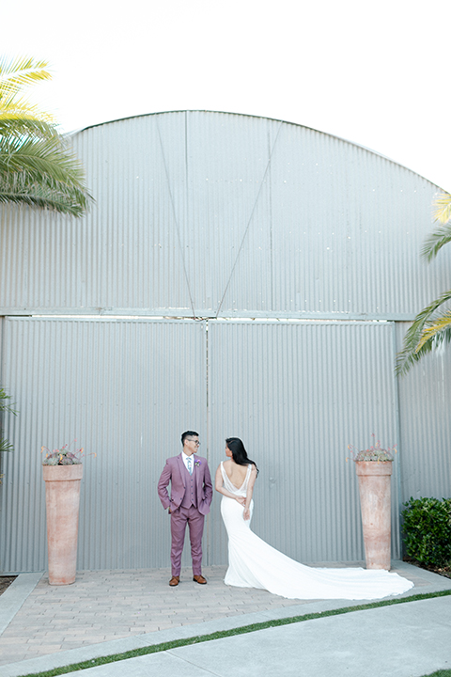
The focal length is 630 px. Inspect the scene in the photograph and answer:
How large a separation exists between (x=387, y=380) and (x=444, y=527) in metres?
2.37

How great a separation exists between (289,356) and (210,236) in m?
2.25

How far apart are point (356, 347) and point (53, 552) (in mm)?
5374

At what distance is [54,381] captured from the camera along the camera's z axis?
9.11 m

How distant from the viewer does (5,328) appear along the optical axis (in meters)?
9.15

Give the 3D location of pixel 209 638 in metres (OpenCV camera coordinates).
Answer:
(-0.14, 2.64, 5.52)

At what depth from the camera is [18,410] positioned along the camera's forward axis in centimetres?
896

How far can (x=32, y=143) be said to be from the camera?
8.23 metres

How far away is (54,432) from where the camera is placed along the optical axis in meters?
9.02

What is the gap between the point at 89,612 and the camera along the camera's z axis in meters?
6.58

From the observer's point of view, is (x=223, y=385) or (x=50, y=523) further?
(x=223, y=385)

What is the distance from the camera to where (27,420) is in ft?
29.5

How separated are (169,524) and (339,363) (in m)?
3.56

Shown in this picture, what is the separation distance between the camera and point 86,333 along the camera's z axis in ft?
30.4

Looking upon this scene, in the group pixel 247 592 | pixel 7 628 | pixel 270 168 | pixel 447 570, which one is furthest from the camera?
pixel 270 168

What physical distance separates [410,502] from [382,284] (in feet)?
11.4

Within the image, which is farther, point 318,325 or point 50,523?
point 318,325

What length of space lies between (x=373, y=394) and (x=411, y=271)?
2191mm

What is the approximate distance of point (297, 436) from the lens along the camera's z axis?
31.4 feet

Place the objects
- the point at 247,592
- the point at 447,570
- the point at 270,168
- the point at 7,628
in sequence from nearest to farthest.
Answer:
the point at 7,628 → the point at 247,592 → the point at 447,570 → the point at 270,168

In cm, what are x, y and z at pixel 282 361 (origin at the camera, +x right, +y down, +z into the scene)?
(88, 36, 971)

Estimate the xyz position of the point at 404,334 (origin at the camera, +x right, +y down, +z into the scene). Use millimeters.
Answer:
(2915, -69, 10234)

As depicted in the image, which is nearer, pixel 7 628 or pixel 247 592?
pixel 7 628
